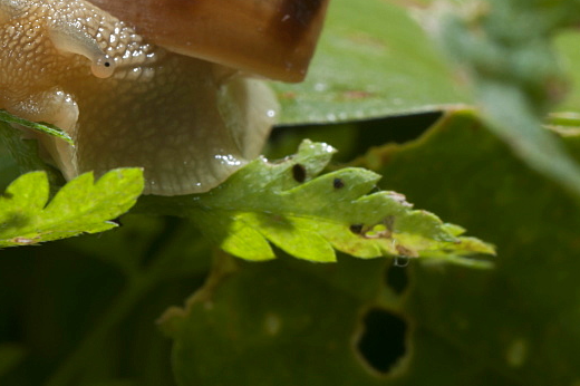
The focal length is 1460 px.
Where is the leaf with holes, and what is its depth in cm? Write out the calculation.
Pixel: (318, 213)
Edges: (147, 200), (492, 250)
Span in the image = √((492 - 147)² + (250 - 200)²) = 349 px
Real span ≈ 1.8 cm
Depth = focal length × real span / span in the image = 1460 × 1.8 / 349 = 7.5 cm
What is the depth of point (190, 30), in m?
0.088
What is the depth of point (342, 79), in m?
0.095
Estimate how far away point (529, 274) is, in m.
0.091
